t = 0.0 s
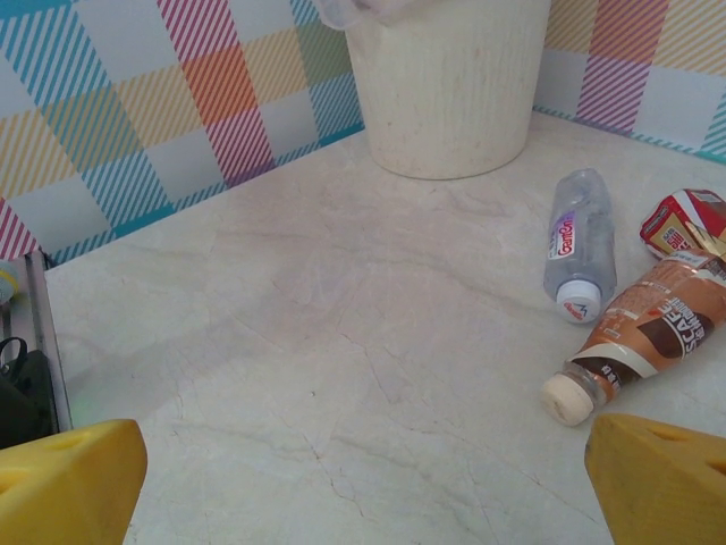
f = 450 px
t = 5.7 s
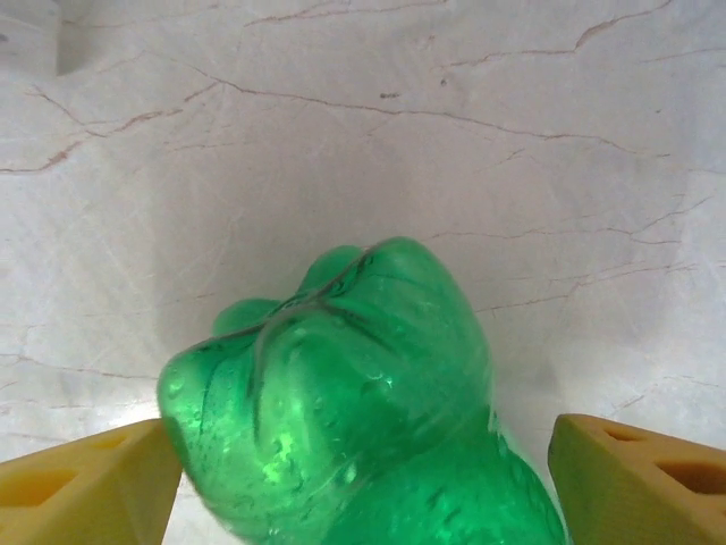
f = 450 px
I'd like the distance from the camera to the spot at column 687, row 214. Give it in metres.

Estimated at 0.119 meters.

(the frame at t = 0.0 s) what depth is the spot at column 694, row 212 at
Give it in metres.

Around 0.360 meters.

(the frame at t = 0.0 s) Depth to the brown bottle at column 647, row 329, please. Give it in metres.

Its depth is about 0.297 meters.

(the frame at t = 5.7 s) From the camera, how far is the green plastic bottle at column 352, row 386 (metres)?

0.072 meters, roughly.

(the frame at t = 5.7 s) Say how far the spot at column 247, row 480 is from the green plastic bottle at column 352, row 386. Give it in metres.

I get 0.026 meters.

